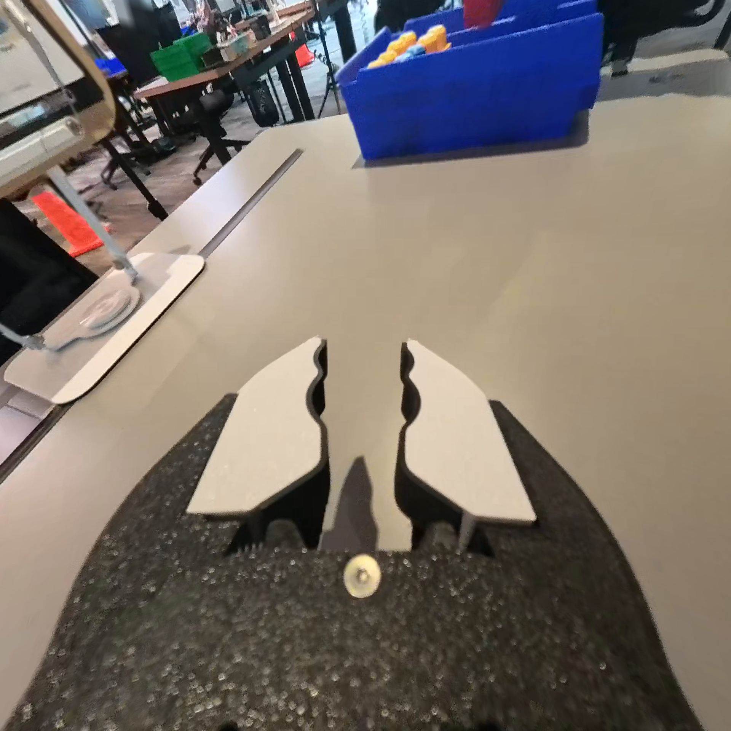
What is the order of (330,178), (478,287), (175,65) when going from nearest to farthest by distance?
1. (478,287)
2. (330,178)
3. (175,65)

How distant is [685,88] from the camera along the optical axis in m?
0.365

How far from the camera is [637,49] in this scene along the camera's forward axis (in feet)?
7.001

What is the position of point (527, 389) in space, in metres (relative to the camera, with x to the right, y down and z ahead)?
(0.106, 0.016, 0.200)

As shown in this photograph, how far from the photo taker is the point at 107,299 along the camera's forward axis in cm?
38.3

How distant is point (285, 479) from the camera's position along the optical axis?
68 millimetres

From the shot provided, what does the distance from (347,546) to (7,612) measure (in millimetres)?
228

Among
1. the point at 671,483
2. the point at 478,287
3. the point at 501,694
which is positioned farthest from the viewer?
the point at 478,287

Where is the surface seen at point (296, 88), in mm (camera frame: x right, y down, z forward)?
(-606, -2432, 2689)

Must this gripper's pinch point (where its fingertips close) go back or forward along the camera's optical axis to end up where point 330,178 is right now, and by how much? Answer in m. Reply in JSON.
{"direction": "forward", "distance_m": 0.315}

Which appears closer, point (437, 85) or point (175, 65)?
point (437, 85)

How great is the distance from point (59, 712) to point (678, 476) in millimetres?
229

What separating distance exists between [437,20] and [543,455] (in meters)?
0.652

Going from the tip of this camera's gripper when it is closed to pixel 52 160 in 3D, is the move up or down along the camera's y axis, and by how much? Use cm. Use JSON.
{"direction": "up", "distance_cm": 17.7}

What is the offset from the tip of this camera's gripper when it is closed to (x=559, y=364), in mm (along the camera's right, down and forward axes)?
(130, 9, 61)

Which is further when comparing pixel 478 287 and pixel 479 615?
pixel 478 287

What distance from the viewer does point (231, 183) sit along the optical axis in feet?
1.792

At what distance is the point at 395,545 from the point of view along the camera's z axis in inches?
6.60

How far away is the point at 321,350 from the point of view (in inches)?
4.61

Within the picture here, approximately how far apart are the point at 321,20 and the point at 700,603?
356.6cm

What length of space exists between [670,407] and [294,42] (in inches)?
123.52

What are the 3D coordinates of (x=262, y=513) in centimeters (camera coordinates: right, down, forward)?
(-2.1, 3.0, 6.2)

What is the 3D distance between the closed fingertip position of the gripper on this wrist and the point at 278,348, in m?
0.155

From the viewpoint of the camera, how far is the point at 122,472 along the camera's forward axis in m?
0.240

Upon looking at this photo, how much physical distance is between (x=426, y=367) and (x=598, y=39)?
0.407m

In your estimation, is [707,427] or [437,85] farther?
[437,85]

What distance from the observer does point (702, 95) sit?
34.6cm
